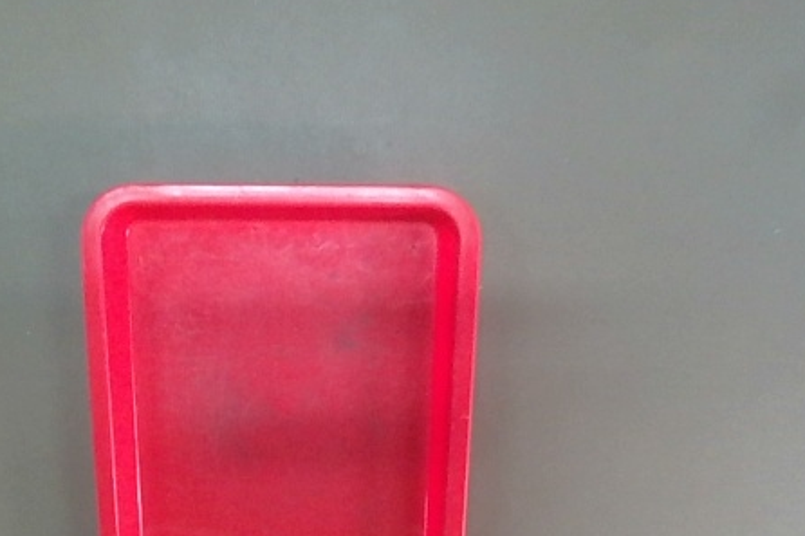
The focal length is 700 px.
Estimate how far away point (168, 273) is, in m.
0.492
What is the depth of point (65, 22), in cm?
45.9
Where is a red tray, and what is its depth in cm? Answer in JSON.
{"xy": [280, 332], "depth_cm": 50.1}
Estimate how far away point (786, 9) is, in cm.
45.7
